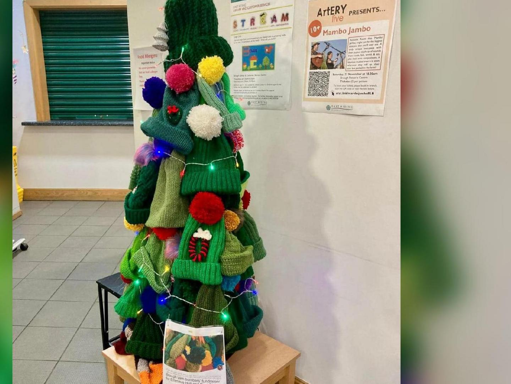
| true length of the wooden stool | 0.7 m. |
| real length of the green bobble hat at (169, 195) | 0.2 m. |
| depth of the black side table | 2.1 m. |
| less depth (the wooden stool vs the green bobble hat at (169, 195)) | The green bobble hat. |
